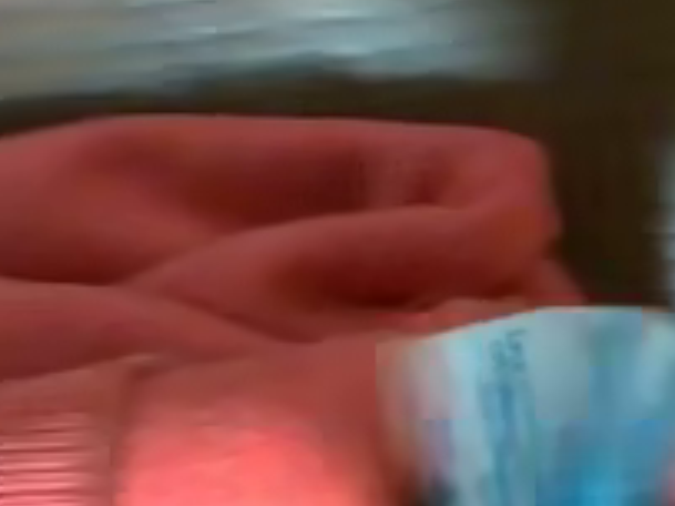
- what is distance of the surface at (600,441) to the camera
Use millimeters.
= 86
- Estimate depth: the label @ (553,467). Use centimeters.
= 8.5
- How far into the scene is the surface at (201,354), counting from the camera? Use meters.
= 0.114
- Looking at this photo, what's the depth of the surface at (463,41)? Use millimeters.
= 120
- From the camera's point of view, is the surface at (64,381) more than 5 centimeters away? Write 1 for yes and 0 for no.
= 1
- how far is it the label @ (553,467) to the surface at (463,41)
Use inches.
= 2.1
